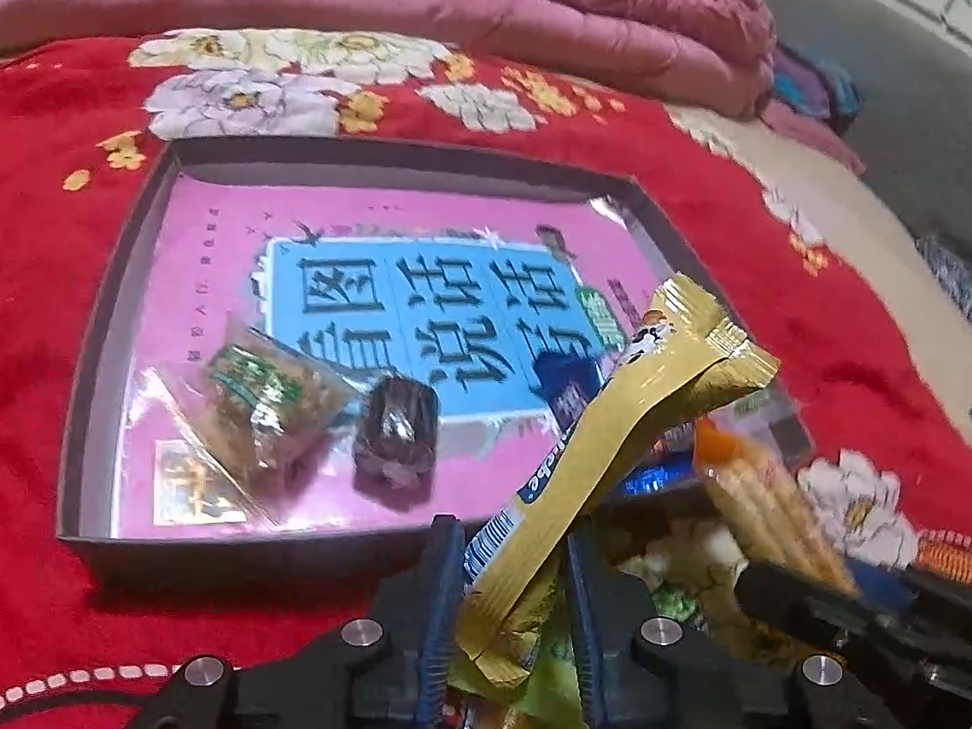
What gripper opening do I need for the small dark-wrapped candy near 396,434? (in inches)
Close to 1.1 inches.

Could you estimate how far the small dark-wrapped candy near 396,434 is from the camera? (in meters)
Somewhere near 0.167 meters.

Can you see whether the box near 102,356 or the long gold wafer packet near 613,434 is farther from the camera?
The box lies farther out.

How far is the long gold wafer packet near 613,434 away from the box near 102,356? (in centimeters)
I'd say 17.4 centimeters.

